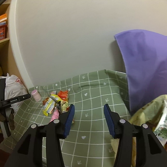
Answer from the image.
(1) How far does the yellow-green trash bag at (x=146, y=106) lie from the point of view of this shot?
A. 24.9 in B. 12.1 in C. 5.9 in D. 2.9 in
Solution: C
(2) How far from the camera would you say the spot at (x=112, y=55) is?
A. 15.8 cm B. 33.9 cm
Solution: B
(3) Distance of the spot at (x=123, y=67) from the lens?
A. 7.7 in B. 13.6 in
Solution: B
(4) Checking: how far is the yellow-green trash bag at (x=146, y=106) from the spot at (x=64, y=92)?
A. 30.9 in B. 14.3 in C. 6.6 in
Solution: B
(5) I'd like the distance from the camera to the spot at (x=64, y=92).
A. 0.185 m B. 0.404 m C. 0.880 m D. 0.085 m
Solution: B
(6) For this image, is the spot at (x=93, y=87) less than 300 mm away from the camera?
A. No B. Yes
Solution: A
